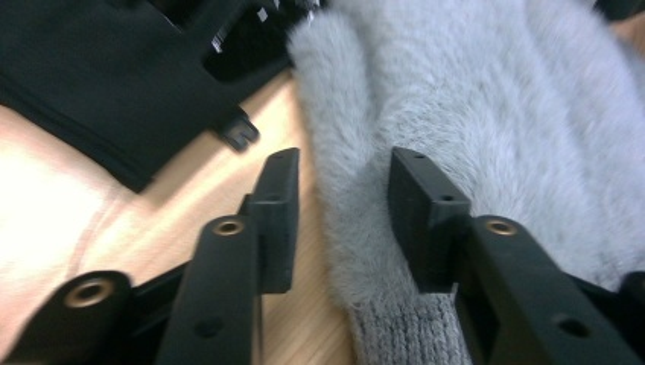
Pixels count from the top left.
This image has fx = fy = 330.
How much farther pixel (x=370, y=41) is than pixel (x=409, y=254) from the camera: 0.038 m.
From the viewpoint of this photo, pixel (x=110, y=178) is 0.106 m away.
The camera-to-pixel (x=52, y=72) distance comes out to 0.096 m.
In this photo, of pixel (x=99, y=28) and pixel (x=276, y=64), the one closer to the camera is pixel (x=99, y=28).
